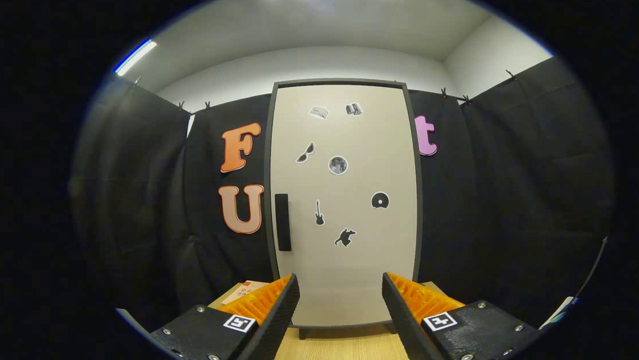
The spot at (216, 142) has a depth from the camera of one hundred ten centimetres.
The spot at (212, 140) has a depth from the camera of one hundred eleven centimetres.
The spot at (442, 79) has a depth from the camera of one hundred ten centimetres.
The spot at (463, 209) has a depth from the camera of eighty-eight centimetres.
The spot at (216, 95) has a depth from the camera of one hundred twenty-five centimetres.
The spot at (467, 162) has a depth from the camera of eighty-eight centimetres.
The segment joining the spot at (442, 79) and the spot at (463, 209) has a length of one hundred twenty-three centimetres.
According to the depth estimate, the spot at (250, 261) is ninety-seven centimetres from the camera.
